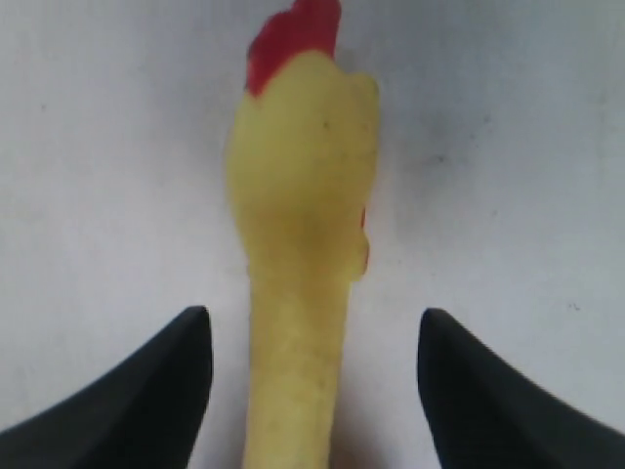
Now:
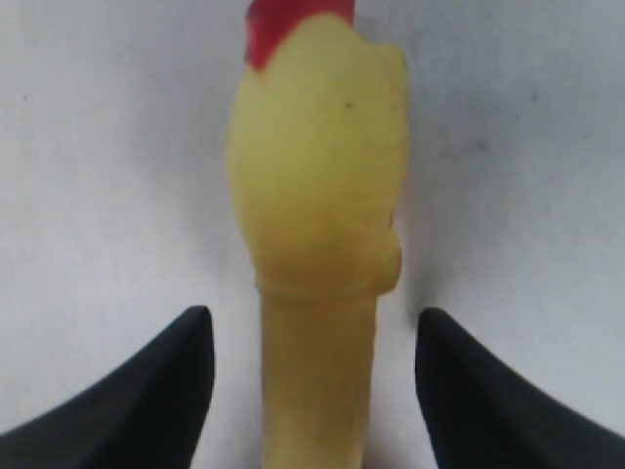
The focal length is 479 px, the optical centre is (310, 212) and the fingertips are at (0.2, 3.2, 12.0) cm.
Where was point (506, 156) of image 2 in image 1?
[461, 170]
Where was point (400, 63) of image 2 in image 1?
[372, 90]
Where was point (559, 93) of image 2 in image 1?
[507, 117]
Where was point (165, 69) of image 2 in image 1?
[172, 85]
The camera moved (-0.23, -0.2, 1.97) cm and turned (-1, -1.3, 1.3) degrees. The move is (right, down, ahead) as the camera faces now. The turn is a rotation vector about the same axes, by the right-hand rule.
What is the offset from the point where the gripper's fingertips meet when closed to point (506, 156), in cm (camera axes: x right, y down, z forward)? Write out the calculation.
Match in image 1: (461, 170)
Lens distortion: small
Without the rotation = (461, 170) rotated by (1, 1.3, -1.3) degrees = (472, 158)
Parallax in x = 472 − 506 = -34 px
Pixels from centre = 472 − 310 = 162 px
Depth = (focal length × move right − pixels from centre × move ahead) ÷ parallax = (479 × (-0.23) − 162 × 1.97) ÷ (-34) = (-110.17 − 319.14) ÷ (-34) = -429.31 ÷ (-34) = 12.6 cm
Right of the camera = (x − centre x) × depth ÷ focal length = (506 − 310) × 12.6 ÷ 479 = 5.2 cm
Down from the camera = (y − centre y) × depth ÷ focal length = (156 − 212) × 12.6 ÷ 479 = -1.5 cm
From the fingertips = (right, down, depth) − fingertips = (5.2, -1.5, 12.6) − (0.2, 3.2, 12.0) = (5.0, -4.7, 0.6) cm
If I closed now, would that point be between the fingertips? no
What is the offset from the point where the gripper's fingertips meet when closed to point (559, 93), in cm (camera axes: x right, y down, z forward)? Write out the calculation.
Match in image 1: (507, 117)
Lens distortion: small
Without the rotation = (507, 117) rotated by (1, 1.3, -1.3) degrees = (518, 103)
Parallax in x = 518 − 559 = -41 px
Pixels from centre = 518 − 310 = 208 px
Depth = (focal length × move right − pixels from centre × move ahead) ÷ parallax = (479 × (-0.23) − 208 × 1.97) ÷ (-41) = (-110.17 − 409.76) ÷ (-41) = -519.93 ÷ (-41) = 12.7 cm
Right of the camera = (x − centre x) × depth ÷ focal length = (559 − 310) × 12.7 ÷ 479 = 6.6 cm
Down from the camera = (y − centre y) × depth ÷ focal length = (93 − 212) × 12.7 ÷ 479 = -3.2 cm
From the fingertips = (right, down, depth) − fingertips = (6.6, -3.2, 12.7) − (0.2, 3.2, 12.0) = (6.4, -6.4, 0.7) cm
If I closed now, would that point be between the fingertips? no
